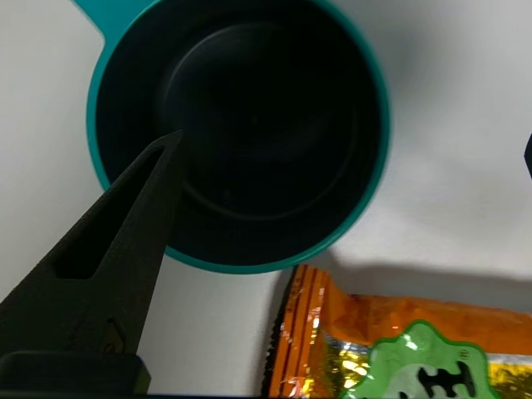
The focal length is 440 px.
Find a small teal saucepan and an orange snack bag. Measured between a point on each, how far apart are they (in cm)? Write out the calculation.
Small teal saucepan: at (236, 62), depth ≈ 22.2 cm
Orange snack bag: at (373, 347), depth ≈ 19.4 cm
Gap across the image ≈ 14.6 cm
Depth gap = 22.2 − 19.4 = 2.8 cm
Distance = √(gap across the image² + depth gap²) = √(14.6² + 2.8²) = 14.9 cm
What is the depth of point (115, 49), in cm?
16.1
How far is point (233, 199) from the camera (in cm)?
22.7
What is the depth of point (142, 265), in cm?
8.8
